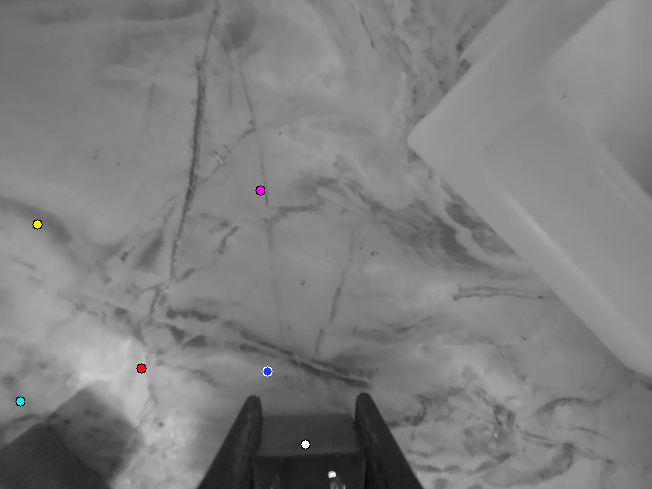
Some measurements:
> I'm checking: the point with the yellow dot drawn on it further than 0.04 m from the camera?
yes
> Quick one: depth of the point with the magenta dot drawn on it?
about 0.098 m
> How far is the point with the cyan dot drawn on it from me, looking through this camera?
about 0.079 m
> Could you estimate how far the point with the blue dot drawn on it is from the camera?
about 0.096 m
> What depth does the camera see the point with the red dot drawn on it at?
about 0.087 m
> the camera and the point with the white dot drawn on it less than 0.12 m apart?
yes
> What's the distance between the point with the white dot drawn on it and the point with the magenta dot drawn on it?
about 0.077 m
